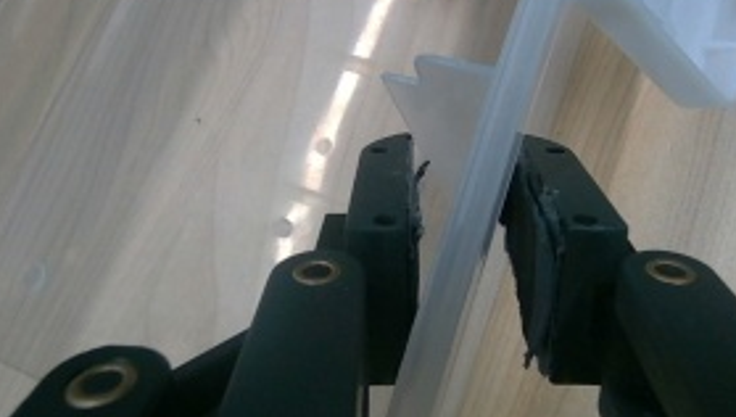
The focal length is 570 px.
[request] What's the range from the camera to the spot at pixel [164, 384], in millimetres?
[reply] From the look of it, the spot at pixel [164, 384] is 61 mm from the camera.
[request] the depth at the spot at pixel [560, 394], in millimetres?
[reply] The spot at pixel [560, 394] has a depth from the camera of 153 mm.
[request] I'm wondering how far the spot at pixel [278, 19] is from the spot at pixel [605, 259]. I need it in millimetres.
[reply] In the real scene, the spot at pixel [605, 259] and the spot at pixel [278, 19] are separated by 167 mm, point to point.
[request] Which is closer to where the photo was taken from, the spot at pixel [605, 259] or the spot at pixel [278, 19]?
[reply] Between the spot at pixel [278, 19] and the spot at pixel [605, 259], the nearer to the camera turns out to be the spot at pixel [605, 259].
